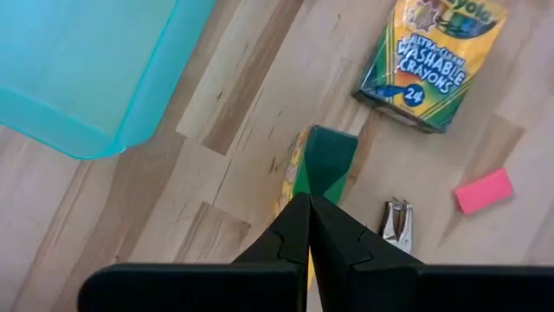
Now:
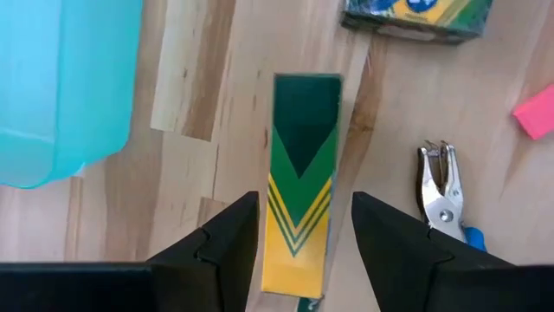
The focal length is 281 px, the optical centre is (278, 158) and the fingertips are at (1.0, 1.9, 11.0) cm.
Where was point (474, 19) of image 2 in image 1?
[443, 121]
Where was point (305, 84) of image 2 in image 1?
[334, 137]
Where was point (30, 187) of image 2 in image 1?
[82, 158]
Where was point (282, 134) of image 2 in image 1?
[308, 168]
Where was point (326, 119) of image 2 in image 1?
[342, 166]
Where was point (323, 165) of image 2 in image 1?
[331, 197]
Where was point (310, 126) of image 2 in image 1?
[329, 168]
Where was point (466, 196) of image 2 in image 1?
[413, 246]
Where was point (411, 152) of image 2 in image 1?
[380, 203]
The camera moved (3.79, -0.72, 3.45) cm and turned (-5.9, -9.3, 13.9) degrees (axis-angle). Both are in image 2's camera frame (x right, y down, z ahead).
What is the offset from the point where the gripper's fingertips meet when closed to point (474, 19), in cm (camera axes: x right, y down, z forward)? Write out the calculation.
Match in image 1: (443, 121)
Lens distortion: small
Without the rotation = (443, 121) rotated by (5.9, 9.3, -13.9) degrees = (497, 34)
Shift in x = 497 − 474 = 23 px
Pixels from centre = 497 − 278 = 219 px
Depth = (focal length × move right − pixels from centre × move ahead) / shift = (281 × 3.79 − 219 × 3.45) / 23 = (1064.99 − 755.55) / 23 = 309.44 / 23 = 13.5 cm
Right of the camera = (x − centre x) × depth / focal length = (474 − 278) × 13.5 / 281 = 9.4 cm
Down from the camera = (y − centre y) × depth / focal length = (19 − 158) × 13.5 / 281 = -6.7 cm
From the fingertips = (right, down, depth) − fingertips = (9.4, -6.7, 13.5) − (1.0, 1.9, 11.0) = (8.4, -8.6, 2.5) cm
Would closing now pinch that exact spot? no
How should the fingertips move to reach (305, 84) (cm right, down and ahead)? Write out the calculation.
Match in image 1: (334, 137)
Lens distortion: small
Without the rotation = (334, 137) rotated by (5.9, 9.3, -13.9) degrees = (373, 87)
Shift in x = 373 − 305 = 68 px
Pixels from centre = 373 − 278 = 95 px
Depth = (focal length × move right − pixels from centre × move ahead) / shift = (281 × 3.79 − 95 × 3.45) / 68 = (1064.99 − 327.75) / 68 = 737.24 / 68 = 10.8 cm
Right of the camera = (x − centre x) × depth / focal length = (305 − 278) × 10.8 / 281 = 1.0 cm
Down from the camera = (y − centre y) × depth / focal length = (84 − 158) × 10.8 / 281 = -2.8 cm
From the fingertips = (right, down, depth) − fingertips = (1.0, -2.8, 10.8) − (1.0, 1.9, 11.0) = (0.0, -4.7, -0.2) cm
Would closing now pinch that exact spot? no
